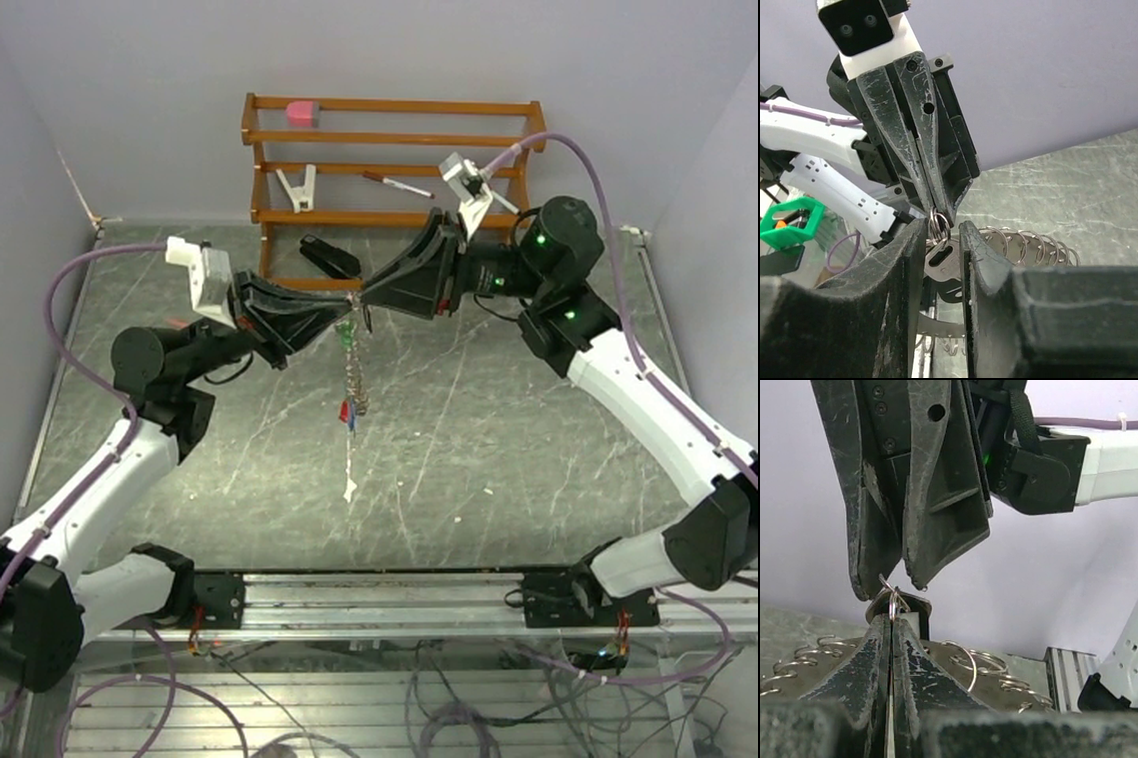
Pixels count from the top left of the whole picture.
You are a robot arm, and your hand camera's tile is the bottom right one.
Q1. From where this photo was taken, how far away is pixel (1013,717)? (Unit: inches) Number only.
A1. 1.4

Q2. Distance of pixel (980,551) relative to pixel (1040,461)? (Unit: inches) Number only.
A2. 20.3

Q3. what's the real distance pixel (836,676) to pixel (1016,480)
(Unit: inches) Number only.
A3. 9.7

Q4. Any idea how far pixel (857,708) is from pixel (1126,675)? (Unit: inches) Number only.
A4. 20.6

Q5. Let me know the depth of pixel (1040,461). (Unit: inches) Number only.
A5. 11.9

